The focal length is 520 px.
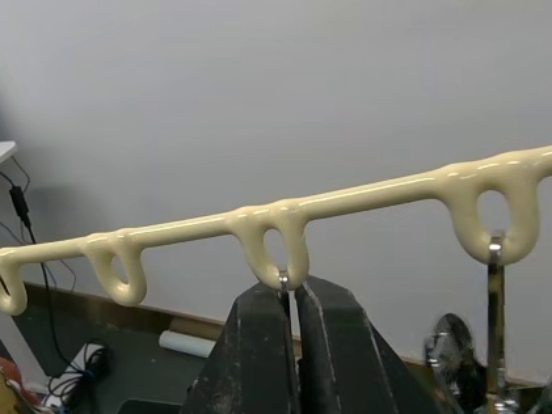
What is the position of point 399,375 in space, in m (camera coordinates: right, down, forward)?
(0.016, 0.023, 0.068)

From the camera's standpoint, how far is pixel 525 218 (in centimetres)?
8.7

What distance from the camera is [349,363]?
0.226ft

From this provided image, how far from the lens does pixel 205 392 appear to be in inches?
2.60

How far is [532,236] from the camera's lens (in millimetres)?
88

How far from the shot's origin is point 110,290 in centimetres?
11.0

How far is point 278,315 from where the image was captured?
0.260ft

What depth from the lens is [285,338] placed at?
73 mm

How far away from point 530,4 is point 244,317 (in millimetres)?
697

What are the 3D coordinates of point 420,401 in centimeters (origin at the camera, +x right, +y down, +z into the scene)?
(1.8, 2.5, 6.5)

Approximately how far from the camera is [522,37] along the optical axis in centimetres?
66.7

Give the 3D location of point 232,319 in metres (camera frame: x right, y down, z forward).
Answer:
(-0.007, 0.018, 0.080)

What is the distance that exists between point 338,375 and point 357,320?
13 mm

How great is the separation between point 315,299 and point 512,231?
0.04 metres

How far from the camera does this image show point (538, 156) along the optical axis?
0.08 metres
